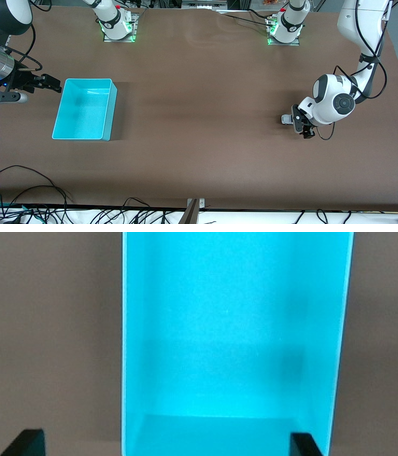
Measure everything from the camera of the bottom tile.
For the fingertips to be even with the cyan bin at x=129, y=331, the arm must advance 26.0 cm.
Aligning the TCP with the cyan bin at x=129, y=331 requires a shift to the left.
